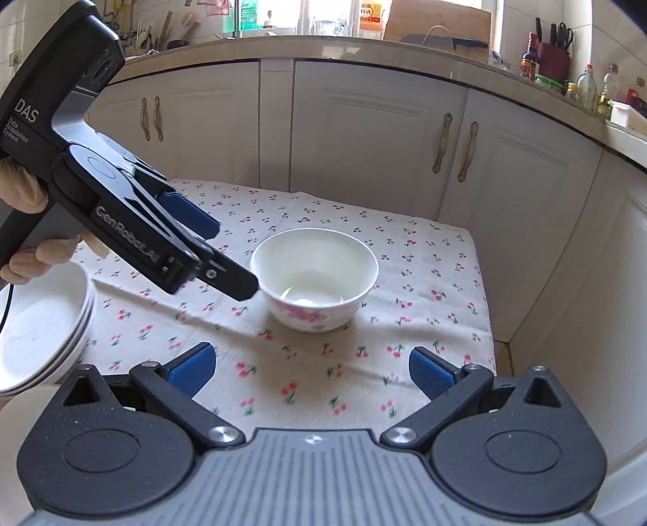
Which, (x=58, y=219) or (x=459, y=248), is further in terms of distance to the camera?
(x=459, y=248)

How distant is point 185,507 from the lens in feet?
0.102

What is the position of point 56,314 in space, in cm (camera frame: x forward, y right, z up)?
(24.8, -29.5, -4.3)

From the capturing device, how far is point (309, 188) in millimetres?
743

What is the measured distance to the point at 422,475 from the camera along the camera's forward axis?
39 mm

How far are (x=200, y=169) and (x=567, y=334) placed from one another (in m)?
1.080

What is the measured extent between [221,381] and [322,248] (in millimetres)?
161

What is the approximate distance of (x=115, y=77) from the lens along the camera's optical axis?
24.31 inches

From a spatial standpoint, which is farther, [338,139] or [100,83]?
[338,139]

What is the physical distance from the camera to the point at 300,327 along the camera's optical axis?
0.819ft

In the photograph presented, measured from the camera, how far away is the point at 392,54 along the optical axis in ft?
1.468

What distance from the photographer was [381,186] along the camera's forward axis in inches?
26.91

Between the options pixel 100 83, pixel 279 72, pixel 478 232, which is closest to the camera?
pixel 100 83

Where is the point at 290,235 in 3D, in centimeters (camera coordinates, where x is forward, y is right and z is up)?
(29.7, -2.3, 4.2)

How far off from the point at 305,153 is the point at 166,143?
0.450m

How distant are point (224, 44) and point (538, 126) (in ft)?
2.366

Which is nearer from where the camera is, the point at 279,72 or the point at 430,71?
the point at 430,71

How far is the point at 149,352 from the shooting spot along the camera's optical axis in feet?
0.770

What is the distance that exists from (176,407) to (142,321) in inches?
9.55

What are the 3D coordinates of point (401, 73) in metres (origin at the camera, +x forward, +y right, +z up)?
(0.505, 0.183, 0.427)

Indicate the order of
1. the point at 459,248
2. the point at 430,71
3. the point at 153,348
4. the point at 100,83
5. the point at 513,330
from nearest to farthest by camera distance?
the point at 100,83
the point at 153,348
the point at 459,248
the point at 430,71
the point at 513,330

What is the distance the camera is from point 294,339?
0.845 ft

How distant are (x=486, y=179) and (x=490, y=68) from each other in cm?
25.9
